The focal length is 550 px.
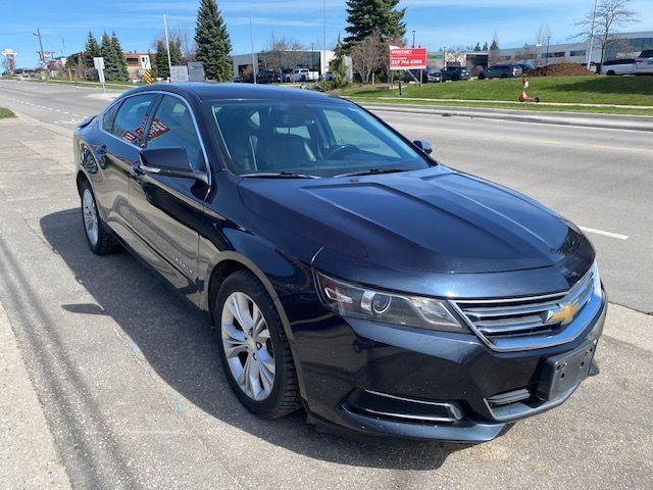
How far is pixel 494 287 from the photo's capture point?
7.32 feet

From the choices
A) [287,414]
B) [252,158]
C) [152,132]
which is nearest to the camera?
[287,414]

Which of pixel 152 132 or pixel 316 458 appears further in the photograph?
pixel 152 132

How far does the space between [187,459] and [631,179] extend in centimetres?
879

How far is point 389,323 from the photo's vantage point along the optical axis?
2.20 meters

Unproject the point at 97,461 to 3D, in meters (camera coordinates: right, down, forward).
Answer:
(-1.04, 0.99, 2.52)

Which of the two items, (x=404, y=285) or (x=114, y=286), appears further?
(x=114, y=286)

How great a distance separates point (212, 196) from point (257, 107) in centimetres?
96

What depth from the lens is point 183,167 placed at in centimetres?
320

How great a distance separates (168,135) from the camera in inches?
151

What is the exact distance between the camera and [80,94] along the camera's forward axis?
44812mm

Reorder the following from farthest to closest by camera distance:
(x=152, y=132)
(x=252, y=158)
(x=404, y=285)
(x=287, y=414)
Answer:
(x=152, y=132), (x=252, y=158), (x=287, y=414), (x=404, y=285)

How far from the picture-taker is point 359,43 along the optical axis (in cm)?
5162

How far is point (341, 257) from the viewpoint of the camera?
232cm

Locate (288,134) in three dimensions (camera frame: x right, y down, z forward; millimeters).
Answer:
(-254, -734, 3664)

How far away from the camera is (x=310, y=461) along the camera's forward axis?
252cm

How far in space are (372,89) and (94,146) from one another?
41.0 m

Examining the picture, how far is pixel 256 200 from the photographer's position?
2.83 m

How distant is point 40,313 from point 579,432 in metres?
3.67

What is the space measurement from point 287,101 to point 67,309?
88.7 inches

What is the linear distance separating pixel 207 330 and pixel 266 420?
117cm

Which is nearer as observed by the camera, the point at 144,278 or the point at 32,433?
the point at 32,433

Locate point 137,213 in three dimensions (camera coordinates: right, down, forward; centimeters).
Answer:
(-139, -23, 407)
